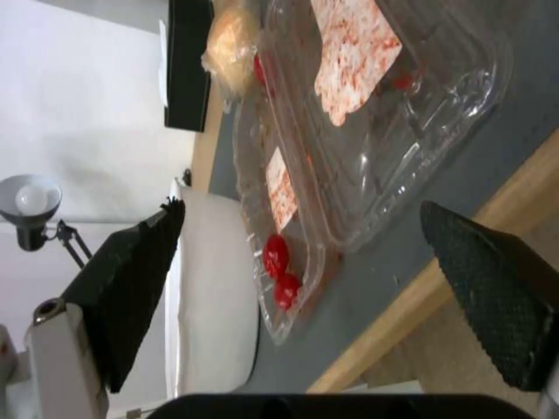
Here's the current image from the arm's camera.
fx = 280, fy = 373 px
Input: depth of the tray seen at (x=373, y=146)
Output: 0.167 m.
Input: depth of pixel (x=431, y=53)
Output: 0.134 m.
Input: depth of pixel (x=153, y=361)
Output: 1.063 m.
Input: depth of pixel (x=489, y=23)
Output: 0.110 m.
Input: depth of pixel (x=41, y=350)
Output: 0.062 m.
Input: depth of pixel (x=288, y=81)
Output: 0.262 m.
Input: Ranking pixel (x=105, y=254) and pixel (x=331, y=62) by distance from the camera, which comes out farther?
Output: Pixel (x=331, y=62).
